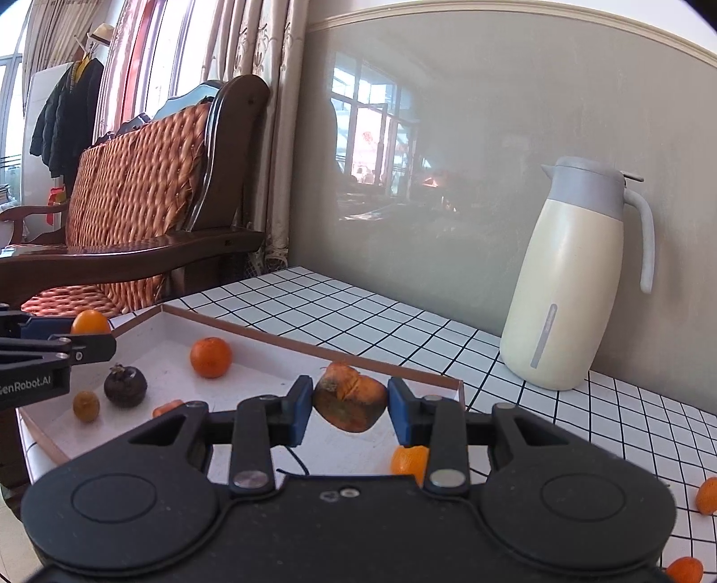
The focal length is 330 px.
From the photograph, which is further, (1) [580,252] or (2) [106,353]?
(1) [580,252]

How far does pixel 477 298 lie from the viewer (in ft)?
1.728

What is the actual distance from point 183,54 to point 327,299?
4.684 ft

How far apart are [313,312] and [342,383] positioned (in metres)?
0.370

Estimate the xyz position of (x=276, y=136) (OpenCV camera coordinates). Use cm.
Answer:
(-15.4, -35.5, 63.1)

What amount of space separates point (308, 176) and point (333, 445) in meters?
0.575

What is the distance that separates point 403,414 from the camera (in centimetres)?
10.3

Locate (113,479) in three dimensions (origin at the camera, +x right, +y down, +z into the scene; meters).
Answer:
(-0.046, 0.034, 0.047)

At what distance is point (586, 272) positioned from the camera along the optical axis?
30.2 cm

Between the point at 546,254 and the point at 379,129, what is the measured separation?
385 mm

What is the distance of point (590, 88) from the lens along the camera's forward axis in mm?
324

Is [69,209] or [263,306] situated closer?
[263,306]

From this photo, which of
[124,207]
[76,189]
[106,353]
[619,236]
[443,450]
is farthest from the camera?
[76,189]

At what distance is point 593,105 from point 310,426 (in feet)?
1.855

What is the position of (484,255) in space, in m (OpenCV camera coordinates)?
(0.216, -0.080, 0.505)

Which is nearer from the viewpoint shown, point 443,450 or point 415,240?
point 443,450

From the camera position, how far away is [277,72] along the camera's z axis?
58.5 centimetres

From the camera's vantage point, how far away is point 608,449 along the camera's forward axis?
0.251 metres

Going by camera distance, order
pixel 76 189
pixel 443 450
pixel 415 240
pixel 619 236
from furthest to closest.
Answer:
pixel 76 189 > pixel 415 240 > pixel 619 236 > pixel 443 450

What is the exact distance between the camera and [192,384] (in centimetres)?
29.7

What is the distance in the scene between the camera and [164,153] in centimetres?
65.2

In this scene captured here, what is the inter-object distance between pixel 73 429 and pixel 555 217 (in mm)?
532

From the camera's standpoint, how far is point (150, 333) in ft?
1.086
